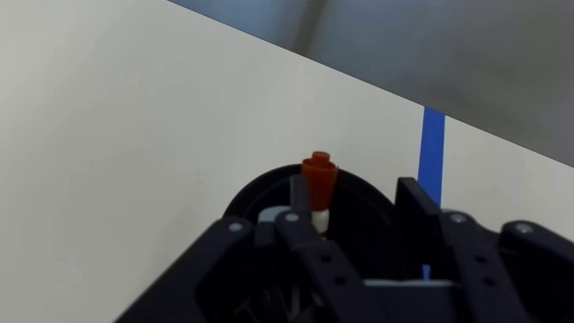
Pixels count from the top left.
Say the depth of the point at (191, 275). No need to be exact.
10 cm

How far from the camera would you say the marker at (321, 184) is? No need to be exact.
18 cm

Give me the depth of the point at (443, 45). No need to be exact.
106 cm

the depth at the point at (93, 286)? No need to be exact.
23 cm

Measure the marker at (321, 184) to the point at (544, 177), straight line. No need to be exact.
32 cm

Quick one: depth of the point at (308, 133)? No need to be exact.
33 cm

